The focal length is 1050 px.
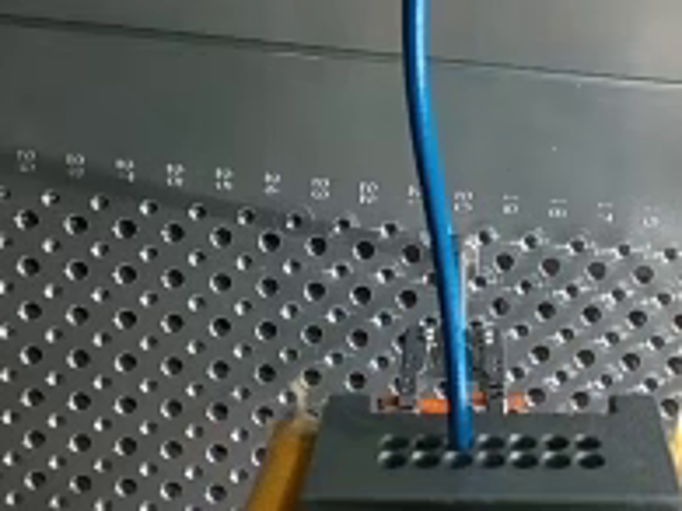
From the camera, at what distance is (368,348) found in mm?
460

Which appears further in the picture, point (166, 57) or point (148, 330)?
point (148, 330)

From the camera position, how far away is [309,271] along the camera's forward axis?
0.454m

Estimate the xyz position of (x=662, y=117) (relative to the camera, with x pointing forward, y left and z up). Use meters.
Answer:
(0.421, -0.131, 0.057)

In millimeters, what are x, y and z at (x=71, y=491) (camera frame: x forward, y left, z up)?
(493, 121, -107)

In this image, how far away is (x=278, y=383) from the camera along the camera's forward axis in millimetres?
469

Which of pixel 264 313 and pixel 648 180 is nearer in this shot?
pixel 648 180

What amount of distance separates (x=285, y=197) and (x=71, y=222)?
9.0 cm

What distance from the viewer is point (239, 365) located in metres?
0.469

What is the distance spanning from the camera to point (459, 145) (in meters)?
0.433

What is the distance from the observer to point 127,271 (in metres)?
0.468

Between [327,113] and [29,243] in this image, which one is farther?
[29,243]

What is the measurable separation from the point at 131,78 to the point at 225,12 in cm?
4.7

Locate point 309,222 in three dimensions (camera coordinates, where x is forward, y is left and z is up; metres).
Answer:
(0.449, 0.013, 0.014)

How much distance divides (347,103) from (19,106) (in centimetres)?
13.2

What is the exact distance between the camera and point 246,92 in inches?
17.24

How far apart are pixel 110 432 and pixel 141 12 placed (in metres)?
0.183

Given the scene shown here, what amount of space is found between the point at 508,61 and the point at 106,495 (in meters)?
0.264

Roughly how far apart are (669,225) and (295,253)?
159 mm

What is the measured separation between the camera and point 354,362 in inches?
18.20

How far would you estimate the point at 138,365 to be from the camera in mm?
474
